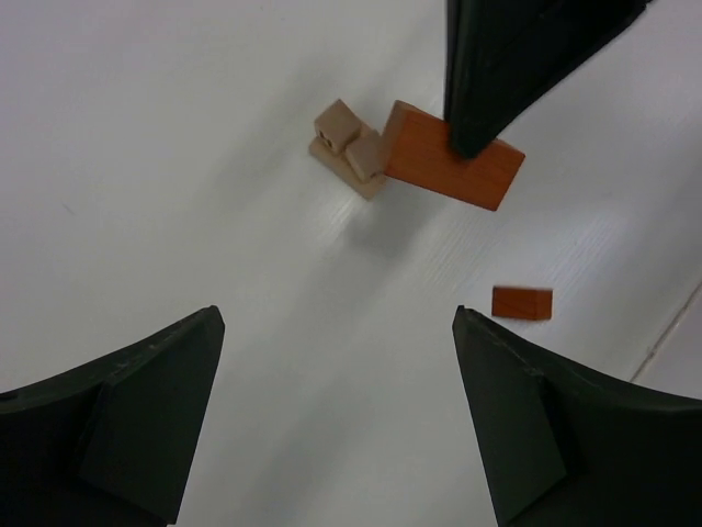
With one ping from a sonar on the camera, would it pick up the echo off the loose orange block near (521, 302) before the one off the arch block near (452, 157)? no
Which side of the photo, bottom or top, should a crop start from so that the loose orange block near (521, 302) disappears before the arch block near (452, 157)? bottom
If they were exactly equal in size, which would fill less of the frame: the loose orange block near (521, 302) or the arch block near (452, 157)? the loose orange block
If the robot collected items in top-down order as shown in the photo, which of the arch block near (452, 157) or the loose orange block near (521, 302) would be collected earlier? the arch block
